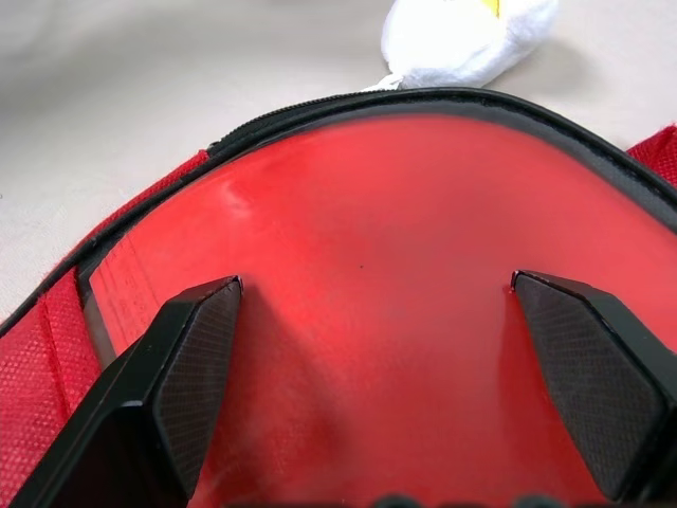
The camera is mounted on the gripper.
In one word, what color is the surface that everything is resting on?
Beige
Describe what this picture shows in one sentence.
Two black gripper fingers are positioned over a smooth, rounded red item with a dark border and red mesh fabric around it, with part of a white plush object behind it on a pale surface.
Looking at this photo, is pixel (x=81, y=211) or pixel (x=169, y=213) farther from where the picture was taken?
pixel (x=81, y=211)
